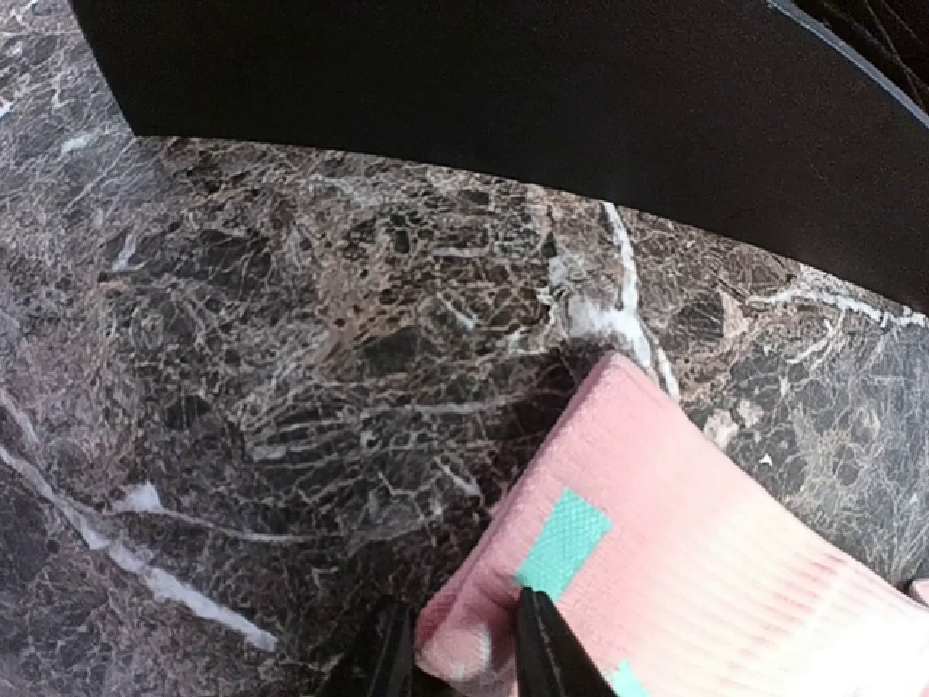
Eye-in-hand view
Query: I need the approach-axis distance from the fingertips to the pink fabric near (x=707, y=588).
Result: 11 millimeters
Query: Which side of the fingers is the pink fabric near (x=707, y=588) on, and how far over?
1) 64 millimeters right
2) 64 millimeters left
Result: 1) 64 millimeters right
